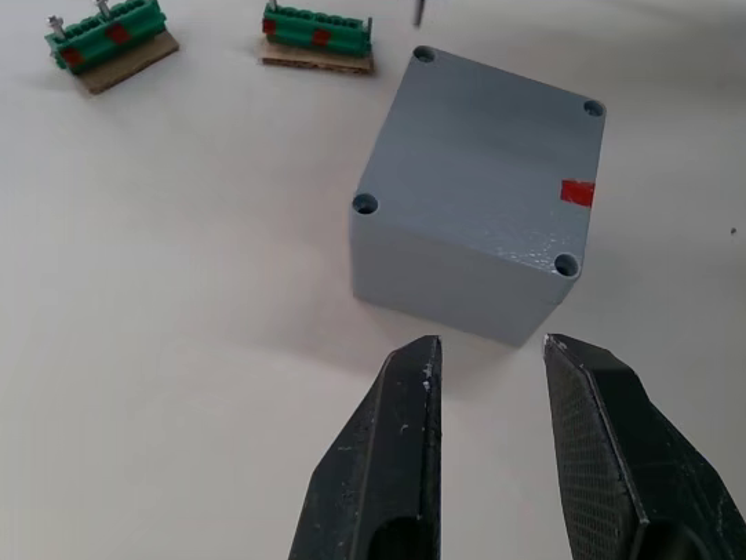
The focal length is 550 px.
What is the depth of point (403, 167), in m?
0.167
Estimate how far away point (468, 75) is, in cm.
18.7
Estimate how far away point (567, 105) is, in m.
0.189
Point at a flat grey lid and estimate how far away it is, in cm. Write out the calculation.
Location: (476, 137)
Edge pixels: (383, 127), (585, 192)
Size in the image = sqrt((585 - 383)^2 + (192 - 127)^2) = 212 px
True size: about 6.8 cm
Distance = focal length * true size / size in the image = 550 * 6.8 / 212 = 17.6 cm
